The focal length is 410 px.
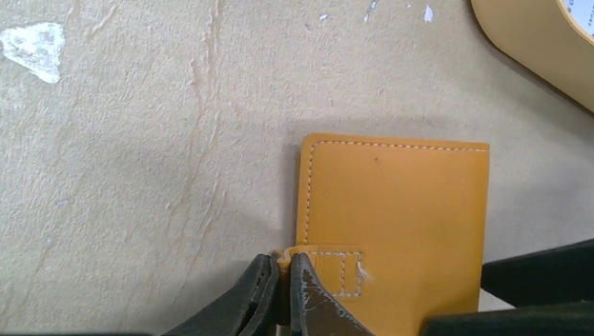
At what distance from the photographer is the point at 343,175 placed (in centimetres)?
15.0

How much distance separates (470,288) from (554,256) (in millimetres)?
47

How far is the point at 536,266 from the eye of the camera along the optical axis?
0.580 feet

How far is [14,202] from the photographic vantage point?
0.402 ft

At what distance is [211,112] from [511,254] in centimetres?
17.4

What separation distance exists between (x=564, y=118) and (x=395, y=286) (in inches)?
6.09

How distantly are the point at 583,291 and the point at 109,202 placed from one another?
0.19 metres

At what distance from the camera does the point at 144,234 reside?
0.14m

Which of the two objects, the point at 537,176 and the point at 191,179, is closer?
the point at 191,179

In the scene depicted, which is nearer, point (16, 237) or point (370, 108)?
point (16, 237)

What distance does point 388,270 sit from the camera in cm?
15.2

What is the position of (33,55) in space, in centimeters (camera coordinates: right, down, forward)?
(-7.8, -3.3, 12.4)

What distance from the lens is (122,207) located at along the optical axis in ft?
0.44

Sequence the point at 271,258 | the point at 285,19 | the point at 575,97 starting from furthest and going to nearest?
the point at 575,97
the point at 285,19
the point at 271,258

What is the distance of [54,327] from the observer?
0.13 meters

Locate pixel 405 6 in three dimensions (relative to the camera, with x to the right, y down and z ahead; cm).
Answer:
(4.7, -6.9, 17.9)

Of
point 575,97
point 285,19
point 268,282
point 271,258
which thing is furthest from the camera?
point 575,97

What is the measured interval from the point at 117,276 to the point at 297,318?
3.08 inches

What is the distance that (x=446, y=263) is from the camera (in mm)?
154

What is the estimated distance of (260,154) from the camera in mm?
154

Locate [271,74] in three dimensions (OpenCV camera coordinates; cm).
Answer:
(-0.9, -3.4, 15.5)

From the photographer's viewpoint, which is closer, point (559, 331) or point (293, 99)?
point (559, 331)

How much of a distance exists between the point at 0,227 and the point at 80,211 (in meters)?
0.02
